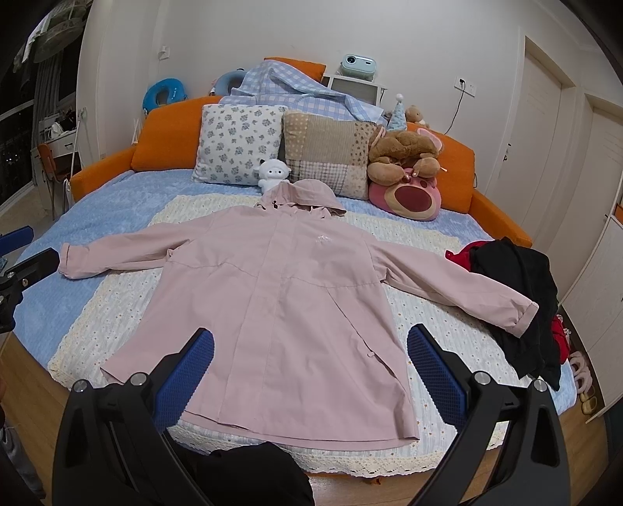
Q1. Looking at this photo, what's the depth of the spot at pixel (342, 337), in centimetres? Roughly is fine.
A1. 44 cm

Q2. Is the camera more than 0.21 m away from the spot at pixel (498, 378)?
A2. Yep

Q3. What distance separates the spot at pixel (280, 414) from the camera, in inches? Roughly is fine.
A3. 12 in

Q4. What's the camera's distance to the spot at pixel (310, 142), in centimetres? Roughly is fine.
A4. 90 cm

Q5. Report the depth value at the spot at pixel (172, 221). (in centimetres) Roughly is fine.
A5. 70 cm

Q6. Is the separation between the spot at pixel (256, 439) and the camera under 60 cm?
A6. Yep

